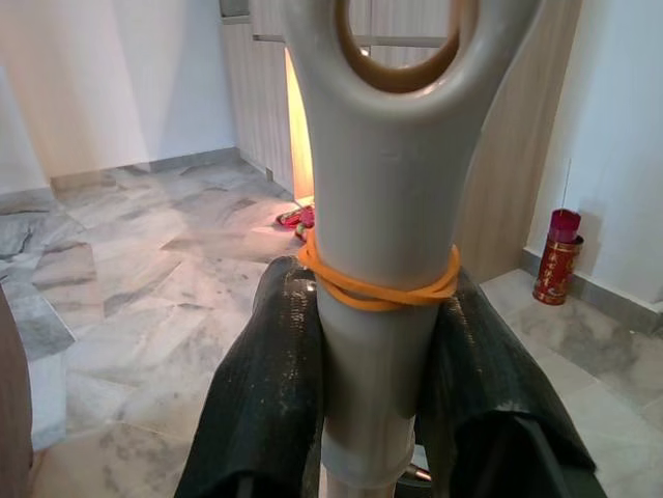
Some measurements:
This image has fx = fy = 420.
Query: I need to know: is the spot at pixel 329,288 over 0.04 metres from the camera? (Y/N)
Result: Y
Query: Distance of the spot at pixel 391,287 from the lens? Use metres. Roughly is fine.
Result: 0.06 metres
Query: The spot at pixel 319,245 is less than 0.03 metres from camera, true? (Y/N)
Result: N
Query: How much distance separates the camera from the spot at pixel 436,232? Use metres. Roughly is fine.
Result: 0.06 metres
